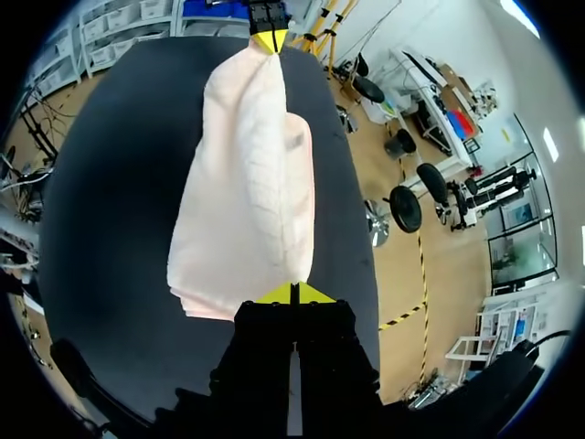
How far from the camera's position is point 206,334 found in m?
0.21

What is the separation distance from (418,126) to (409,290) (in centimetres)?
225.8

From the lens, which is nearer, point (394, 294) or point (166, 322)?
point (166, 322)

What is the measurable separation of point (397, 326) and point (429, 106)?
1.84 meters

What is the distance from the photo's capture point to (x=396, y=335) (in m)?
1.17

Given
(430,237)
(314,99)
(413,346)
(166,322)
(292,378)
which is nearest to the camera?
(166,322)

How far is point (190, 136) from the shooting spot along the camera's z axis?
0.28 metres

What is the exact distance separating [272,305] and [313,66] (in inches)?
25.94

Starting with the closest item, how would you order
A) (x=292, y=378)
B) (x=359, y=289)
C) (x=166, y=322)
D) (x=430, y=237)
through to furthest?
(x=166, y=322), (x=292, y=378), (x=359, y=289), (x=430, y=237)

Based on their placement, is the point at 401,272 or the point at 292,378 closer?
the point at 292,378

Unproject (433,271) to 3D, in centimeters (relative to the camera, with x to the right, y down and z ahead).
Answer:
(135.6, 53.4, 150.9)

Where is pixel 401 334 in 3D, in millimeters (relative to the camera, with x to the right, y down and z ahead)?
(856, 956, 1192)

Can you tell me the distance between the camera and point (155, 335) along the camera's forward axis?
178mm

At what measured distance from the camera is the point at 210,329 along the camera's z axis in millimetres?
213

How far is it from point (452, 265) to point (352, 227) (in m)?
2.27

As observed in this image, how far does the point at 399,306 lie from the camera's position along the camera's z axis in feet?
4.10

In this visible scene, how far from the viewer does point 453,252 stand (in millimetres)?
1755

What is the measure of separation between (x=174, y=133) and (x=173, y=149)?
0.04 metres

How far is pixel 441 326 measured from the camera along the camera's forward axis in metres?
1.39

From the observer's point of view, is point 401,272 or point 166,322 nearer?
point 166,322

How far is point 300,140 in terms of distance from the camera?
0.33 m

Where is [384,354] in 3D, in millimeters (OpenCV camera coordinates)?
(673, 1057, 1095)

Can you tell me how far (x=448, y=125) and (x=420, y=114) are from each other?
130.4 cm
